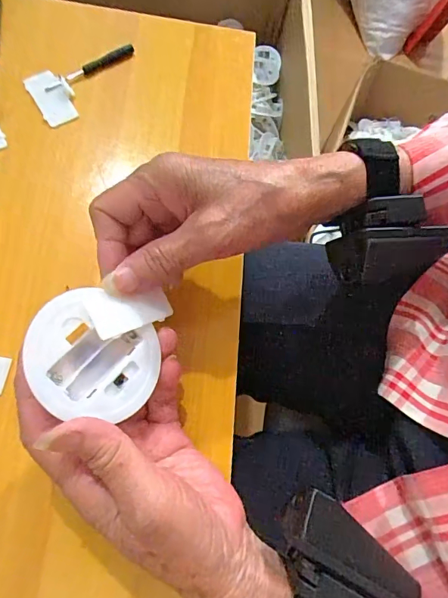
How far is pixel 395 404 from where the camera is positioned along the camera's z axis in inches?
11.08

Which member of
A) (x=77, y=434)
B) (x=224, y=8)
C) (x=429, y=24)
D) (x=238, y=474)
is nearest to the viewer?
(x=77, y=434)

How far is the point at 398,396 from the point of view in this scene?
0.282 metres

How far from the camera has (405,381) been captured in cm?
28.6

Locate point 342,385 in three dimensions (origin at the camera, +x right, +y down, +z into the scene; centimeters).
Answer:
(9.5, 7.0, 34.3)

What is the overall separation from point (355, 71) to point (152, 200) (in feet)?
3.252

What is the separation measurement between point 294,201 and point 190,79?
8.71 inches

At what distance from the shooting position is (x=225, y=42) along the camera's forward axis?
0.360 meters

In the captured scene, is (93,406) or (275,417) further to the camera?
(275,417)

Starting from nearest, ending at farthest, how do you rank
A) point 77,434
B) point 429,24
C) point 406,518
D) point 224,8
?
point 77,434, point 406,518, point 224,8, point 429,24

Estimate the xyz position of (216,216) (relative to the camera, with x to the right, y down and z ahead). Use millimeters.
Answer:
(-4, -41, 210)

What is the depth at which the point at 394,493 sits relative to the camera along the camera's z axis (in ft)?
0.902

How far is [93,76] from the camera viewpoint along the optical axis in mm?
331

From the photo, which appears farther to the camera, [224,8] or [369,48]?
[369,48]

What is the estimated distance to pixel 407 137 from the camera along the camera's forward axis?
80.4 cm

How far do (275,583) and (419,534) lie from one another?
4.30 inches

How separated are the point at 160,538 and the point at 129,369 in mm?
80

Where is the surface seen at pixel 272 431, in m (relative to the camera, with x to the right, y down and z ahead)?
(0.042, 0.114, 0.365)

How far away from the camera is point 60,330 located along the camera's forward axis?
20.3 centimetres

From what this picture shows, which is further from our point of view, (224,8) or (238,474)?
(224,8)

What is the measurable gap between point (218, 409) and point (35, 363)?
12.1 centimetres

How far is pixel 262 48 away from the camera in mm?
775

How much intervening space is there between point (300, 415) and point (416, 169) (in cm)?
21.7
